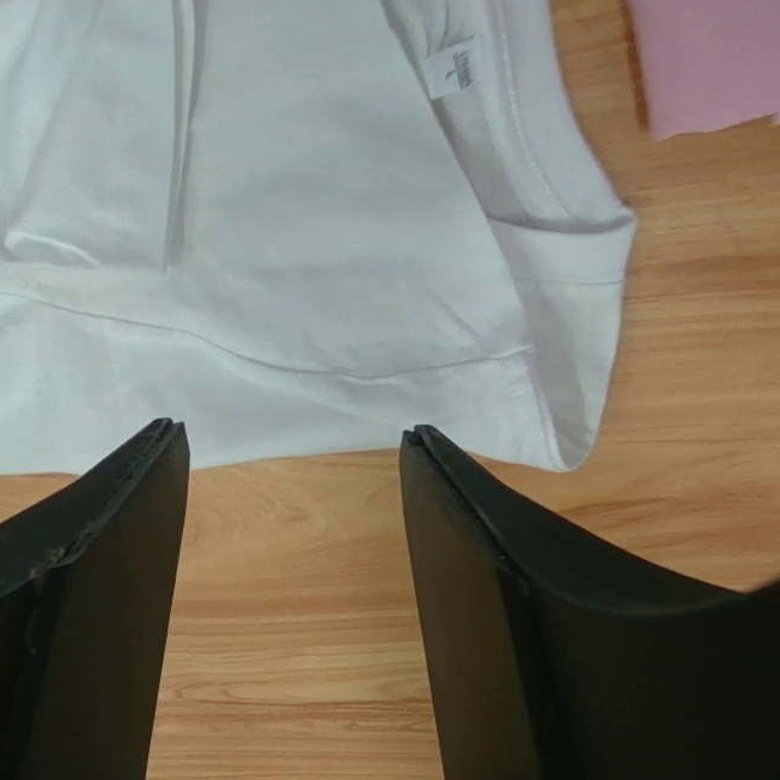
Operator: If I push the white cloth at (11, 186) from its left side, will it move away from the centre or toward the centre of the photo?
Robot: toward the centre
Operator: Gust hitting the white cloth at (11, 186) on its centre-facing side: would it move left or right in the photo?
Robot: left
